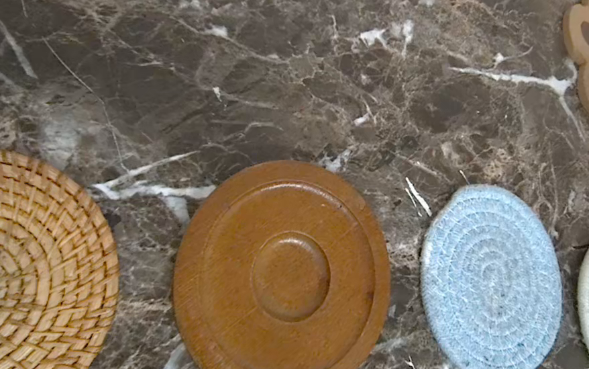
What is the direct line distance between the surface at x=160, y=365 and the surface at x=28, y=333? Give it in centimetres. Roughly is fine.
approximately 5 centimetres
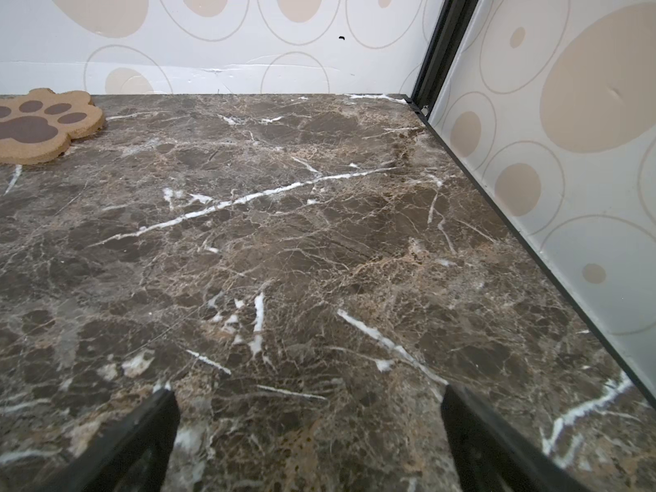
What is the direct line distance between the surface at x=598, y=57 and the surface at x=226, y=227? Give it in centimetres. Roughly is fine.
approximately 35 centimetres
